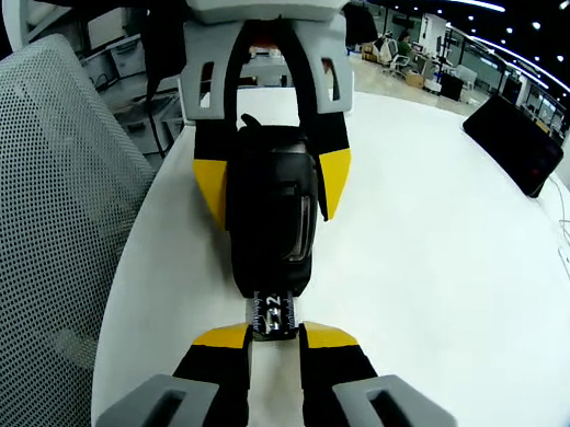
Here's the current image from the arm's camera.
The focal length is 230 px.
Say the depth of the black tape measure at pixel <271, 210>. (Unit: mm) 106 millimeters
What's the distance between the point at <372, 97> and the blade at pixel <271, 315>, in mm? 464 millimeters
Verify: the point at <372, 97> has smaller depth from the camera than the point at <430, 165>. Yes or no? No
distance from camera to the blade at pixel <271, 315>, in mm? 120 millimeters
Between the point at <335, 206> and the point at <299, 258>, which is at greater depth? The point at <335, 206>
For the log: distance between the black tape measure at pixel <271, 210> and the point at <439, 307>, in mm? 143 millimeters
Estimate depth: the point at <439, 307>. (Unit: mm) 135 millimeters
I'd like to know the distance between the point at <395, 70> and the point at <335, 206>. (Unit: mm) 5277 millimeters
